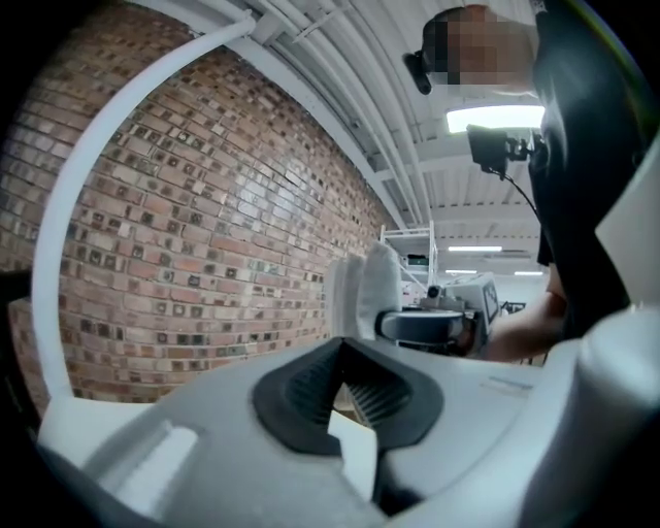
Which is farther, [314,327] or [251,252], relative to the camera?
[314,327]

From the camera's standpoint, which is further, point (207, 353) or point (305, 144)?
point (305, 144)

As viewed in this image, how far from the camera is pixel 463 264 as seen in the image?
3641 millimetres

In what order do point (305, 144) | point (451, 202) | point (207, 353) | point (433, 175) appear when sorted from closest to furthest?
point (207, 353) < point (305, 144) < point (433, 175) < point (451, 202)

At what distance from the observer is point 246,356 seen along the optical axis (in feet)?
2.146

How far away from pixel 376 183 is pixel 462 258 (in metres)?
3.406

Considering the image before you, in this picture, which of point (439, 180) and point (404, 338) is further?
point (439, 180)

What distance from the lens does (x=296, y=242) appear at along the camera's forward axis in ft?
3.032

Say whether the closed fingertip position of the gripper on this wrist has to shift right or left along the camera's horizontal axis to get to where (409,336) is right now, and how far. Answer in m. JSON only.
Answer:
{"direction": "right", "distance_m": 0.060}

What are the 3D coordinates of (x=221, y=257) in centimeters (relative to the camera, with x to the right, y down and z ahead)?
(-47.9, -1.4, 59.3)

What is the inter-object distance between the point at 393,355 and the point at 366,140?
2.365 metres

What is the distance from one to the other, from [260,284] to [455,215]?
3132mm

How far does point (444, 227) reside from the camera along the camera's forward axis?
2.920 m

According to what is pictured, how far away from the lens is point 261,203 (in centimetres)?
73.6

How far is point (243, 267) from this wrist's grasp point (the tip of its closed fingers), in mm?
704

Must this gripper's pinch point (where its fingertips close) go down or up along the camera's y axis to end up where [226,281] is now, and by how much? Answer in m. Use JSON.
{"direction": "down", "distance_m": 0.038}

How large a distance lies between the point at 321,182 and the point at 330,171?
0.584ft

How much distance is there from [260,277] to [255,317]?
0.201 metres

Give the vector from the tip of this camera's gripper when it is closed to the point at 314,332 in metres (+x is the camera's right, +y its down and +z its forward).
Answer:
(-0.130, 0.457, 0.923)

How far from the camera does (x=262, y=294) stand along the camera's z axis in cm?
74.8

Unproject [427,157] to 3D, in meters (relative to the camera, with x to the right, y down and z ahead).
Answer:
(1.072, -1.153, 1.380)

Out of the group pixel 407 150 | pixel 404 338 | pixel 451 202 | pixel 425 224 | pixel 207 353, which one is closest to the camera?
pixel 404 338

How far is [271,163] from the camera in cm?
76.3

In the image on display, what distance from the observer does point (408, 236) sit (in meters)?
1.640

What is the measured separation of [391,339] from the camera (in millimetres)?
128

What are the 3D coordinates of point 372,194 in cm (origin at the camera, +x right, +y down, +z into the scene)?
(51.0, -81.5, 179.4)

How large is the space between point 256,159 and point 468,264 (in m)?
5.207
